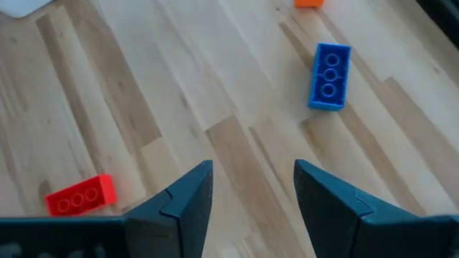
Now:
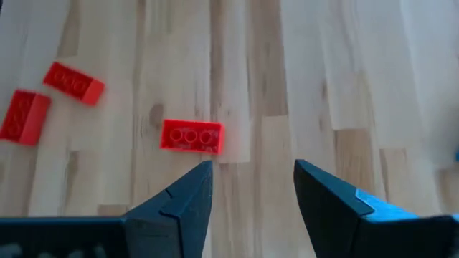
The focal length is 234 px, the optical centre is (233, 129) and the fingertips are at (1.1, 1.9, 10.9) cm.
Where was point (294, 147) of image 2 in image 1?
[178, 162]
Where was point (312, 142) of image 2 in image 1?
[191, 150]
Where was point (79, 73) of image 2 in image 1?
out of view
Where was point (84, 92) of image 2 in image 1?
out of view
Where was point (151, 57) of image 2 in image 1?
[18, 140]
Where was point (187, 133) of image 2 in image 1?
[73, 199]
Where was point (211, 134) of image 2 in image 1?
[95, 189]
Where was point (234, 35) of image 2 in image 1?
[87, 85]
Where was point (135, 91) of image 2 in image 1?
[15, 179]
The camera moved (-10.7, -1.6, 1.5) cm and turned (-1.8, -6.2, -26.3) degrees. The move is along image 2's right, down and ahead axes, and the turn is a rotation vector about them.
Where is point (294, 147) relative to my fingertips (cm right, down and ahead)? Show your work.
Same point in image 1: (178, 162)
Lens distortion: small
Without the rotation = (178, 162) rotated by (1.8, 6.2, 26.3) degrees = (196, 133)
Parallax in x = 196 - 294 = -98 px
Pixels from centre = 196 - 233 = -37 px
Depth = (focal length × move right - pixels from centre × move ahead) / parallax = (234 × (-10.7) - (-37) × 1.5) / (-98) = (-2503.8 - (-55.5)) / (-98) = -2448.3 / (-98) = 25.0 cm
Right of the camera = (x - centre x) × depth / focal length = (294 - 233) × 25.0 / 234 = 6.5 cm
Down from the camera = (y - centre y) × depth / focal length = (147 - 129) × 25.0 / 234 = 1.9 cm
Offset = (right, down, depth) - fingertips = (6.5, 1.9, 25.0) - (1.1, 1.9, 10.9) = (5.4, 0.0, 14.1) cm
Between the fingers? no
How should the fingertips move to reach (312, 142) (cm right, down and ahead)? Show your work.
Same point in image 1: (191, 150)
Lens distortion: small
Without the rotation = (191, 150) rotated by (1.8, 6.2, 26.3) degrees = (213, 128)
Parallax in x = 213 - 312 = -99 px
Pixels from centre = 213 - 233 = -20 px
Depth = (focal length × move right - pixels from centre × move ahead) / parallax = (234 × (-10.7) - (-20) × 1.5) / (-99) = (-2503.8 - (-30)) / (-99) = -2473.8 / (-99) = 25.0 cm
Right of the camera = (x - centre x) × depth / focal length = (312 - 233) × 25.0 / 234 = 8.4 cm
Down from the camera = (y - centre y) × depth / focal length = (142 - 129) × 25.0 / 234 = 1.4 cm
Offset = (right, down, depth) - fingertips = (8.4, 1.4, 25.0) - (1.1, 1.9, 10.9) = (7.3, -0.5, 14.1) cm
Between the fingers? no
